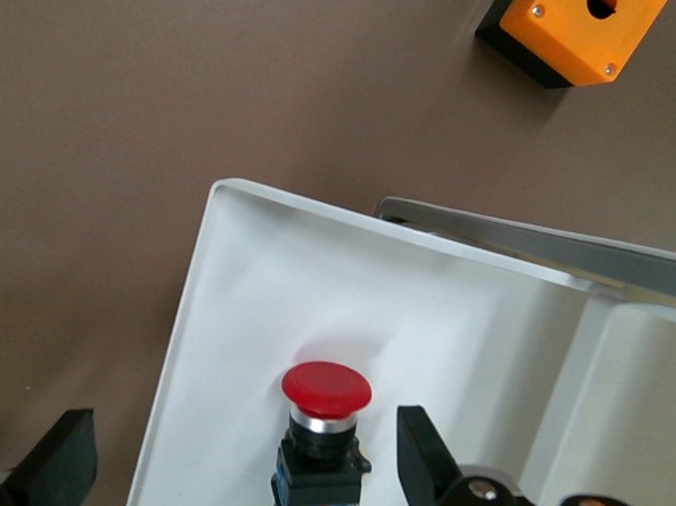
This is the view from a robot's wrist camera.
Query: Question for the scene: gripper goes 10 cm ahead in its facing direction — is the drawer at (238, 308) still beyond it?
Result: No
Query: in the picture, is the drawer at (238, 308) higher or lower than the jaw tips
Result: The drawer at (238, 308) is higher in the picture.
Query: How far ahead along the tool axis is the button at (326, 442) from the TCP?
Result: About 46 mm along the axis.
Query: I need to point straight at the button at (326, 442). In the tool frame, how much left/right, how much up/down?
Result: You'd move 31 mm right and 35 mm down.
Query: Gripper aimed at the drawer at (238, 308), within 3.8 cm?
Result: Yes
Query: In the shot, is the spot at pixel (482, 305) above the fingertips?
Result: Yes.
